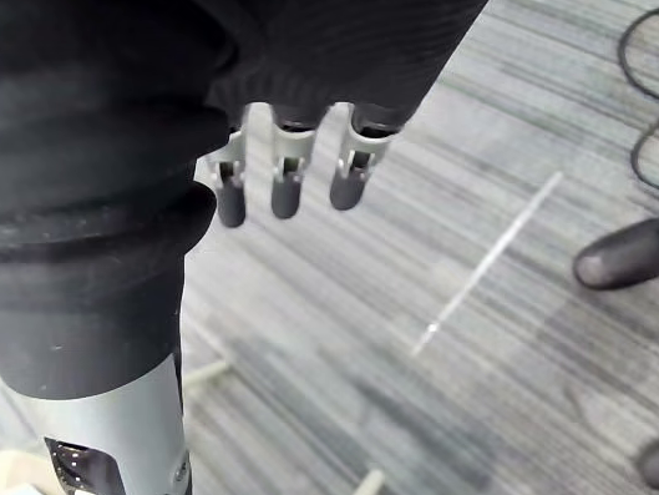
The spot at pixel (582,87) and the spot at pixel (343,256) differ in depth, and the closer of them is the spot at pixel (582,87).
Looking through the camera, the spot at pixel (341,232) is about 67 centimetres away.
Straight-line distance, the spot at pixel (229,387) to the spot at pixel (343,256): 39 centimetres.
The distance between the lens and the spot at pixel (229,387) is 79 centimetres.
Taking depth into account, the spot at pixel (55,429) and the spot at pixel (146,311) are 3 centimetres apart.
